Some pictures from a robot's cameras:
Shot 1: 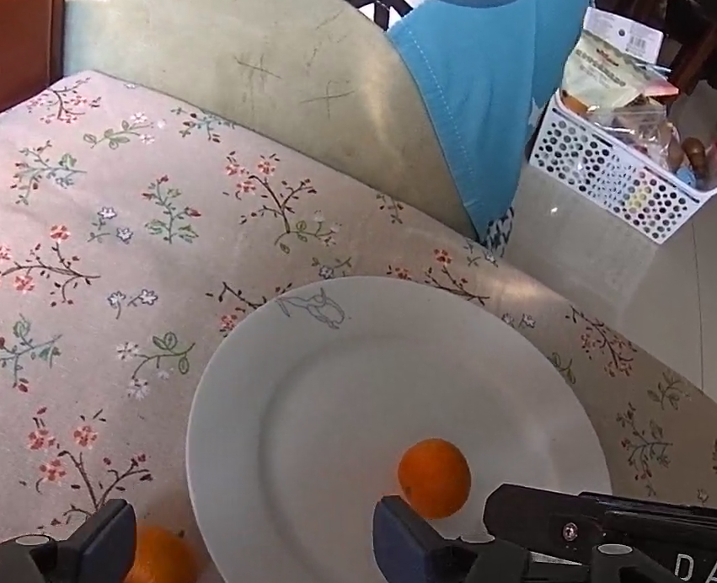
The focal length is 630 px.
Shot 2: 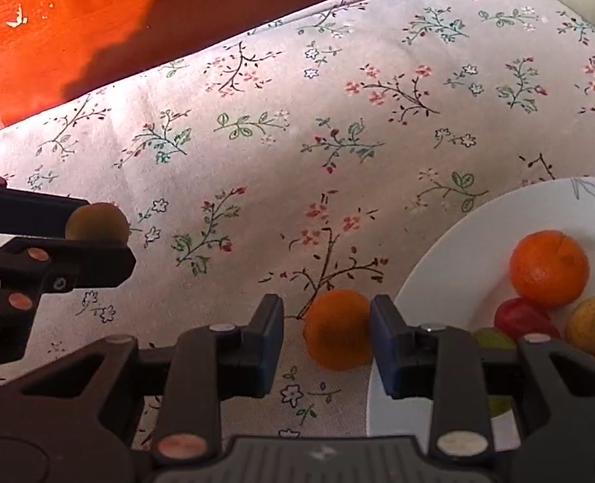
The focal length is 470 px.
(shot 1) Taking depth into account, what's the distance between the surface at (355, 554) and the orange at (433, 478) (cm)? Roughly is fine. 4cm
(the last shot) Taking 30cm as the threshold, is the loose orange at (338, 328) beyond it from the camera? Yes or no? No
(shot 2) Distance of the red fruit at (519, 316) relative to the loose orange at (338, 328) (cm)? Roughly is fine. 7cm
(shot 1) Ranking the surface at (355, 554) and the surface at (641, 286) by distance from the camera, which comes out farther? The surface at (641, 286)
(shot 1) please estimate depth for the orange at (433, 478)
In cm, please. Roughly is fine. 25cm
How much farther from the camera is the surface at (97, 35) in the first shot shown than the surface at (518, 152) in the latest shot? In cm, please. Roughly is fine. 16cm
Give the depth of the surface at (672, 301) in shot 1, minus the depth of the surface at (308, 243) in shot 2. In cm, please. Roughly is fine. 90cm
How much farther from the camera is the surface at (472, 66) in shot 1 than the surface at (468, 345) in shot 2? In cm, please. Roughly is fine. 24cm
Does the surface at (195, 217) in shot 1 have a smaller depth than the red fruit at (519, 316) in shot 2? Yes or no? No
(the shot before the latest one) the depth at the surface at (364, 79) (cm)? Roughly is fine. 35cm
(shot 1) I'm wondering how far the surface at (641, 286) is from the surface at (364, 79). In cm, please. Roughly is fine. 95cm
